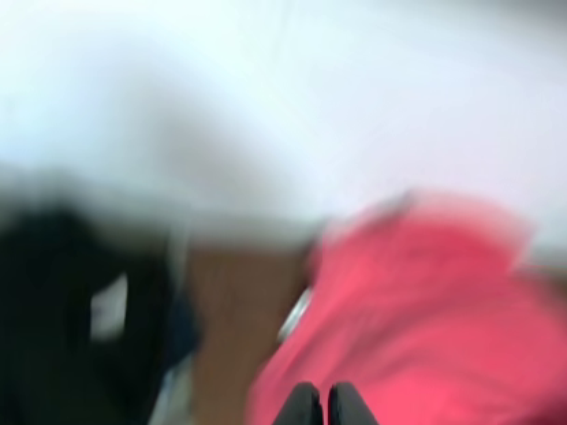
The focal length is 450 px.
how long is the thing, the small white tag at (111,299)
1.9 inches

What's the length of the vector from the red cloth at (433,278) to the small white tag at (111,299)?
14.6 inches

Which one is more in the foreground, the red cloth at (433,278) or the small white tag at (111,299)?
the small white tag

